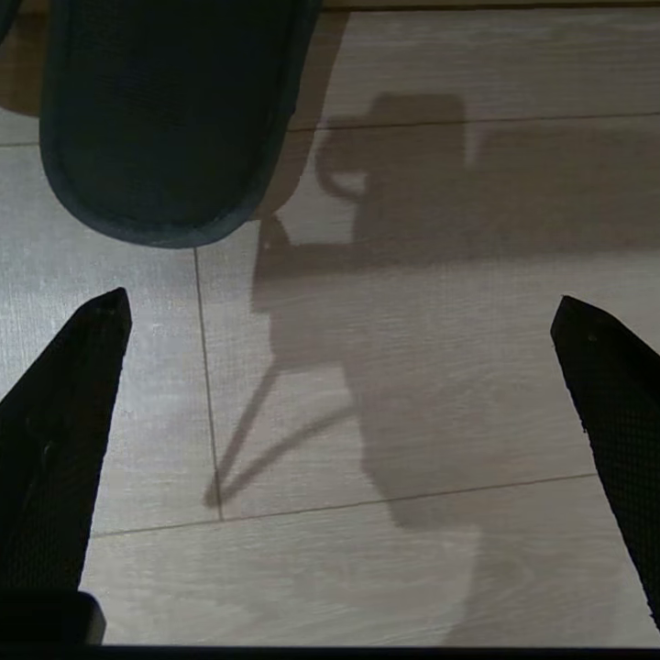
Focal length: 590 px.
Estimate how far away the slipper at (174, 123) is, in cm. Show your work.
True size ~ 7.6 cm
Edges: (40, 123), (287, 123)
Apparent size = 287 - 40 = 247 px
Depth = focal length * true size / apparent size = 590 * 7.6 / 247 = 18.2 cm
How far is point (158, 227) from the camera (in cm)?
18.8
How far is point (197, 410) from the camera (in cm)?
29.8
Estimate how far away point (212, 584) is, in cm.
31.2
